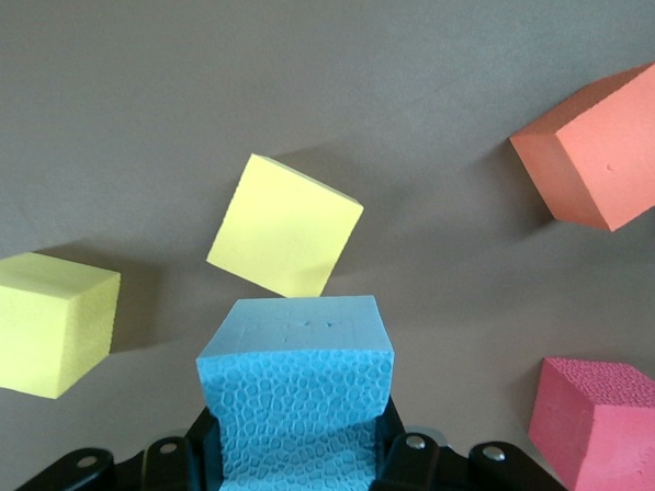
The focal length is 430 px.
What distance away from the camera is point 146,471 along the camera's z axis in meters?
0.103

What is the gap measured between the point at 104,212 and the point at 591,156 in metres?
0.286

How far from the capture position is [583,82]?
0.258 m

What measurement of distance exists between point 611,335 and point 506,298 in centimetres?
7.9

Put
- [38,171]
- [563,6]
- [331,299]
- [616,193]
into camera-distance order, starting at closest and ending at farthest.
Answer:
[331,299] < [616,193] < [563,6] < [38,171]

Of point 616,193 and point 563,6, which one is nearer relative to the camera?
point 616,193

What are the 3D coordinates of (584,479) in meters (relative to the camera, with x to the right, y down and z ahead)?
(0.148, 0.135, 0.239)

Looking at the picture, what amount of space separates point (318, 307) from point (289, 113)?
0.143 metres

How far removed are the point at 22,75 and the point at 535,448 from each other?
0.422 meters

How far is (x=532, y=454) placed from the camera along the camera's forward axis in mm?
301

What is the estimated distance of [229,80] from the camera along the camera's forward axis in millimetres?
259

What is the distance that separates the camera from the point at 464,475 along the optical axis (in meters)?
0.105

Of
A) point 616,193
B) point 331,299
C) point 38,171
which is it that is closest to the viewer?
point 331,299

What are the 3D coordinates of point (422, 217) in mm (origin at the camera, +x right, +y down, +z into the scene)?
(61, -18, 273)

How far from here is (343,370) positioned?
0.413 feet

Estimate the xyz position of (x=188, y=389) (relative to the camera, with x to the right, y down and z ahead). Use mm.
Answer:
(-97, 100, 293)

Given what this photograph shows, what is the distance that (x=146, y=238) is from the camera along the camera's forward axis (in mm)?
277

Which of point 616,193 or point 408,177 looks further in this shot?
point 408,177

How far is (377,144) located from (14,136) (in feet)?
0.749

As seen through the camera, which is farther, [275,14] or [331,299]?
[275,14]

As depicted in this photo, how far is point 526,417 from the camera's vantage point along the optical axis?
29.6 centimetres

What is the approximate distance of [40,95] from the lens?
0.262 meters

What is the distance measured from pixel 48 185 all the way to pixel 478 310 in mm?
293
